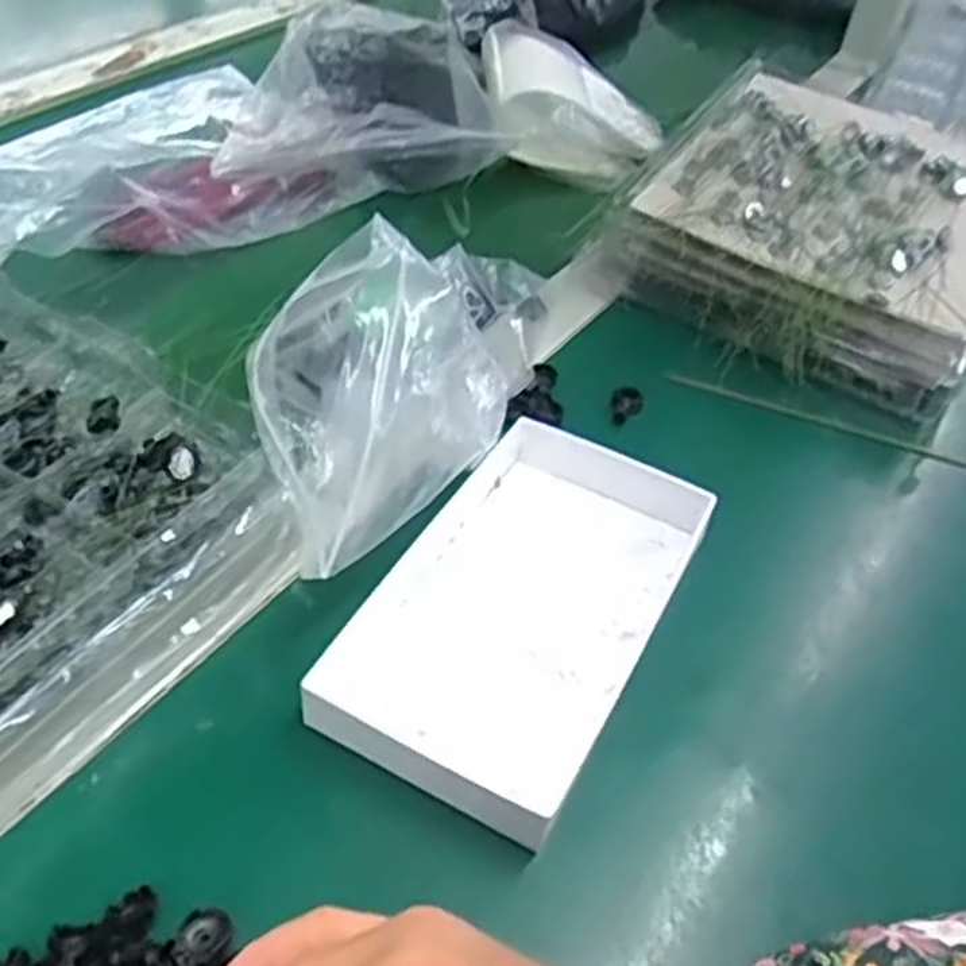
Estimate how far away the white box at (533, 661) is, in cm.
38.9
